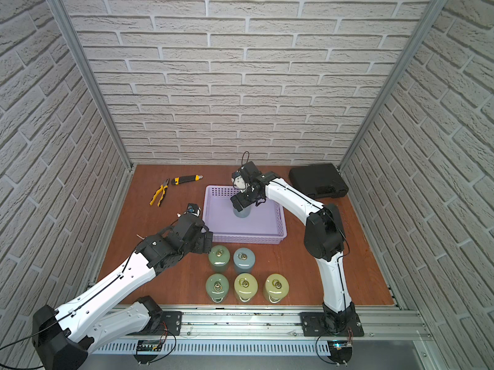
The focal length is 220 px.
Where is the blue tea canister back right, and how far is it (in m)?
(244, 258), 0.809 m
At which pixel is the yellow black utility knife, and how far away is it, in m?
(174, 181), 1.139 m
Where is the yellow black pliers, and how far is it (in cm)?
(163, 188), 110.6 cm
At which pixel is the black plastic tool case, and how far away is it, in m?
(323, 180), 1.100 m
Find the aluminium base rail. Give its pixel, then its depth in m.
(217, 330), 0.747 m
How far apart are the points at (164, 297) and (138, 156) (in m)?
0.745
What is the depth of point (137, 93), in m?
0.951
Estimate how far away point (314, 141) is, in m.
1.149
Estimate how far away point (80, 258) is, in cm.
86.7
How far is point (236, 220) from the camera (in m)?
1.019
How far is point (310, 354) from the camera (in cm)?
70.8
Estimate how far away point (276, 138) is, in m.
1.131
